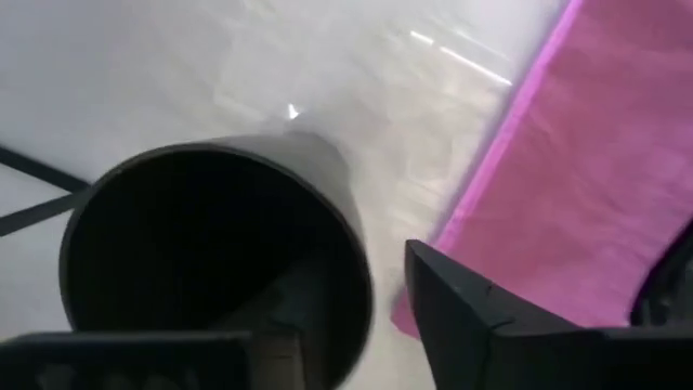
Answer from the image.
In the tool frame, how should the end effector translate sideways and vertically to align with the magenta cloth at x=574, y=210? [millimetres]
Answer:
Shift 118mm to the right and 21mm down.
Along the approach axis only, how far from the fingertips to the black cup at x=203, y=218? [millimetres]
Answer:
38mm or so.
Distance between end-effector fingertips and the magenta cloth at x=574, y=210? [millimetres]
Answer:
147mm from the fingertips.
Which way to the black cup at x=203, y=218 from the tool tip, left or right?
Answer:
Left for the black cup at x=203, y=218.
